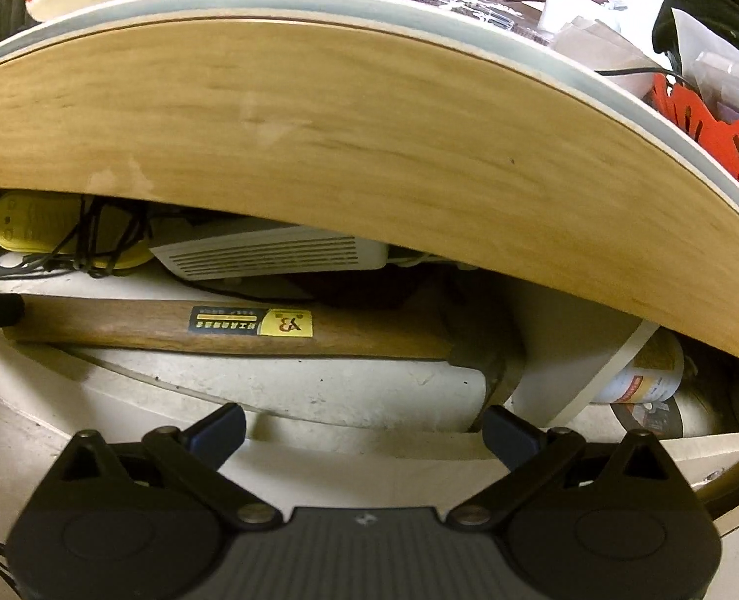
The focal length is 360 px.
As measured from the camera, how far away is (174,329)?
173mm

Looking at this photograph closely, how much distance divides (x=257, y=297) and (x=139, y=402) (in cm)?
10.0

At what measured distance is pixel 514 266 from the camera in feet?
0.29

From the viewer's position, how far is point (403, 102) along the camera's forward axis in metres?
0.07

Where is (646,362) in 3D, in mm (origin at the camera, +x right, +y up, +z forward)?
(184, -39, 191)

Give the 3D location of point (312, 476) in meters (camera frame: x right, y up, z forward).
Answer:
(-0.028, -0.085, 0.162)

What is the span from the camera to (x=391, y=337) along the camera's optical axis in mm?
204

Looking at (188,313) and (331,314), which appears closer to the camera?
(188,313)

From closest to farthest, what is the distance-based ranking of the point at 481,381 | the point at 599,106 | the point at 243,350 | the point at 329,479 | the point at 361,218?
the point at 599,106
the point at 361,218
the point at 329,479
the point at 243,350
the point at 481,381

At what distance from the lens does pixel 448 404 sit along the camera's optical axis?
0.20m

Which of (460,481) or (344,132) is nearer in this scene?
(344,132)

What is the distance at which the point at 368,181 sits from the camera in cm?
7.9

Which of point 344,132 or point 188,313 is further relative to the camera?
point 188,313

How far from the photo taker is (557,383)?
17.0cm

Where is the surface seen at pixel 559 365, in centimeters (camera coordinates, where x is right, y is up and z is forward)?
(9.9, -3.3, 17.2)

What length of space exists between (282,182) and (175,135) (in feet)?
0.10

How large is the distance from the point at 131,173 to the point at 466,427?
0.20 metres

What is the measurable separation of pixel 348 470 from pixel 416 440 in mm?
36

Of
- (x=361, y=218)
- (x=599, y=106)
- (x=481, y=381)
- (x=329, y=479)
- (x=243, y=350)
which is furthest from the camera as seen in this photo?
(x=481, y=381)

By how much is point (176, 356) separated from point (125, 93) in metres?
0.15

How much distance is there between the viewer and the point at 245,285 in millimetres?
234

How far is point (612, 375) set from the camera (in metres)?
0.14
